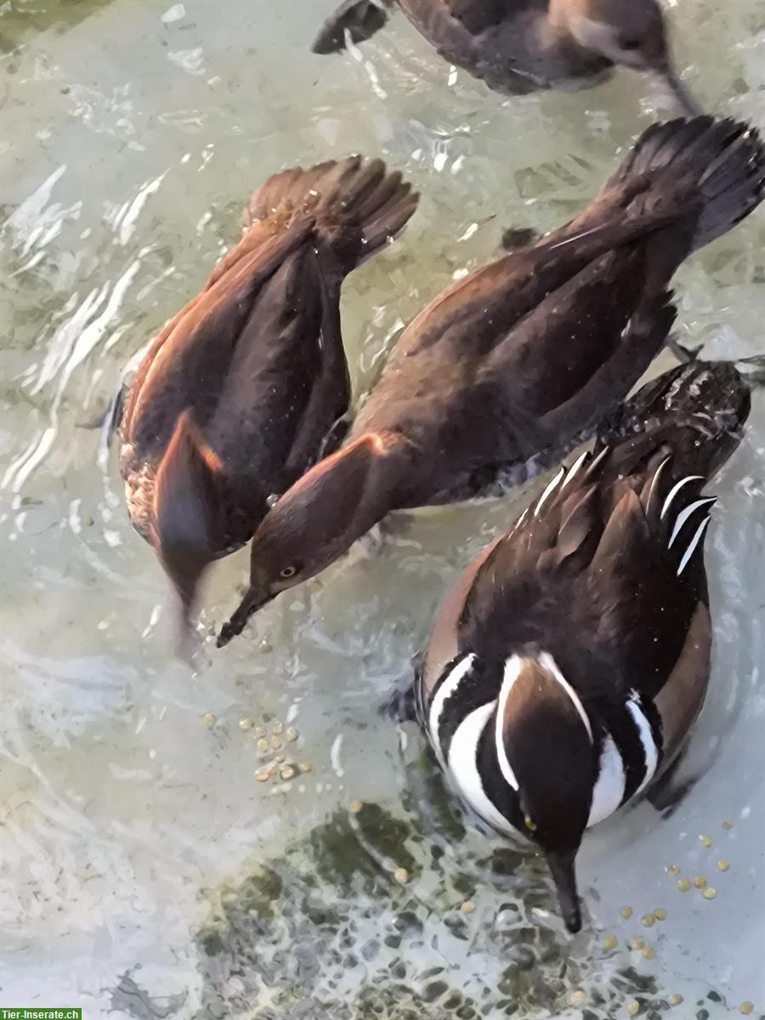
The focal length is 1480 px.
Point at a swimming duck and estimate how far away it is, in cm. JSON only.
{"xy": [588, 627], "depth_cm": 91.3}
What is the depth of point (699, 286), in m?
1.165
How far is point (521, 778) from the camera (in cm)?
87.5
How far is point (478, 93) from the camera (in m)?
1.210
